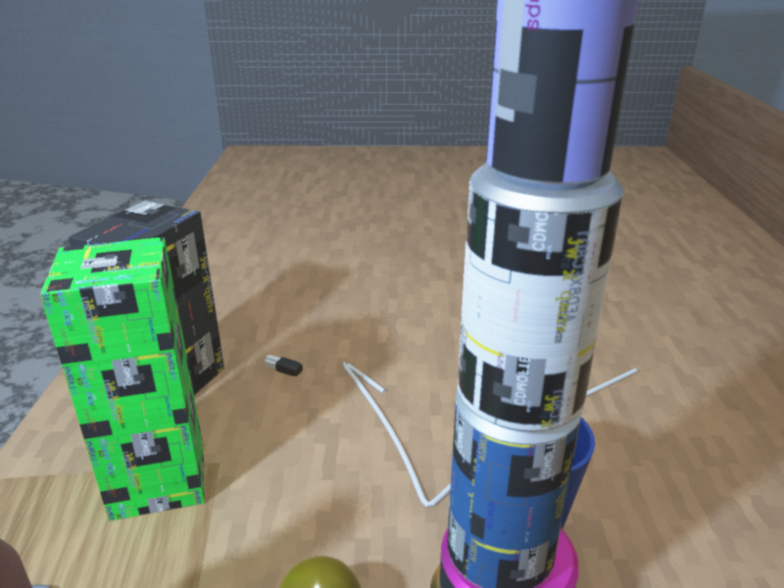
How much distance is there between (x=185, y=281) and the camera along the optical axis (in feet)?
1.990

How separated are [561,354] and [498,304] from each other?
0.037 metres

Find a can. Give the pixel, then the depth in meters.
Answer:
(507, 500), 0.343 meters

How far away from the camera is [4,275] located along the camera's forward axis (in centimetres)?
247.5

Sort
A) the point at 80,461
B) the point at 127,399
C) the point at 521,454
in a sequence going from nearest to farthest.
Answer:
1. the point at 521,454
2. the point at 127,399
3. the point at 80,461

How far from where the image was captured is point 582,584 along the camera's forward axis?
469mm

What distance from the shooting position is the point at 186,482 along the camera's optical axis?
51.8cm

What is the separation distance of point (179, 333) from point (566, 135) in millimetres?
357

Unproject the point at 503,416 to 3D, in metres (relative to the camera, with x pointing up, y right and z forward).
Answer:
(-0.059, 0.054, 0.318)

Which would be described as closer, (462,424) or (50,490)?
(462,424)

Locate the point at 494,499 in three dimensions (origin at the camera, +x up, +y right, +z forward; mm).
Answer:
(-108, 54, 346)

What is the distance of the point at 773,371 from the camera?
2.263 feet

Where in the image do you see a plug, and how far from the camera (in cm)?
(284, 365), 68.1 cm

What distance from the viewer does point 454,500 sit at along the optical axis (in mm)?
375

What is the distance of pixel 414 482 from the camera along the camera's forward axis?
21.63 inches

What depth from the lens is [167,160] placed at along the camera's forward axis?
3.064 meters

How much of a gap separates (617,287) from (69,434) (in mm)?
649

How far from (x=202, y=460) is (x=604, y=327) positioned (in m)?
0.466
